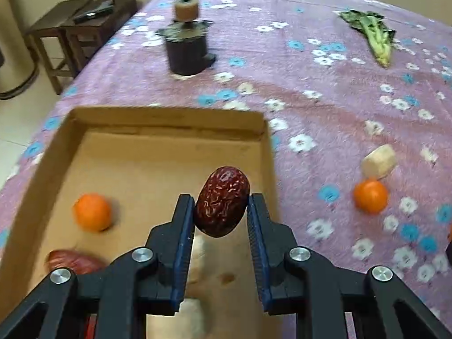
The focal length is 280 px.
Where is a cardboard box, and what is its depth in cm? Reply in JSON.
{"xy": [138, 156], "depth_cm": 26.2}
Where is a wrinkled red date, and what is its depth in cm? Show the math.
Pixel: (222, 200)
Endpoints: (206, 234), (239, 169)
Apparent size = √((239 − 206)² + (234 − 169)²) = 73 px
True size ≈ 3.2 cm
Distance from the camera = focal length × true size / apparent size = 280 × 3.2 / 73 = 12.3 cm
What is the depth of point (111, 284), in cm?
6.4
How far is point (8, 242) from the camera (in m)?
0.158
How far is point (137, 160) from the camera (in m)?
0.258
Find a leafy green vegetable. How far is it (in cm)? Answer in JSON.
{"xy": [370, 23], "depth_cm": 43.3}
